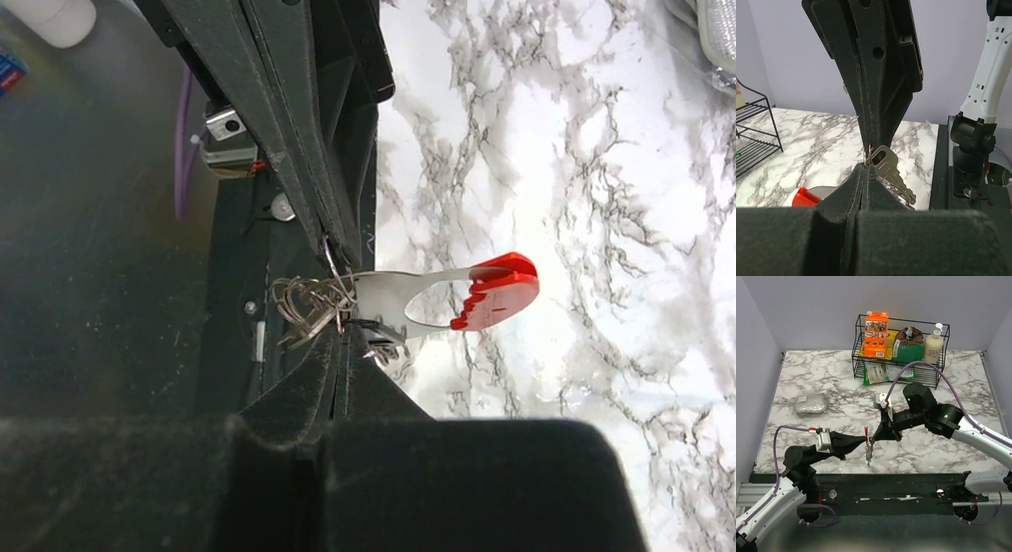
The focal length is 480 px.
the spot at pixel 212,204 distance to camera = 0.479 m
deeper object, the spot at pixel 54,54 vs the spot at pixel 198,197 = the spot at pixel 54,54
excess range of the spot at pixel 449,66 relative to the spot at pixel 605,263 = 0.082 m
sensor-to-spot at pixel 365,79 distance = 0.182 m
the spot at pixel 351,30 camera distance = 0.169 m
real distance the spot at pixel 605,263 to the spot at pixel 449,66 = 0.238 m
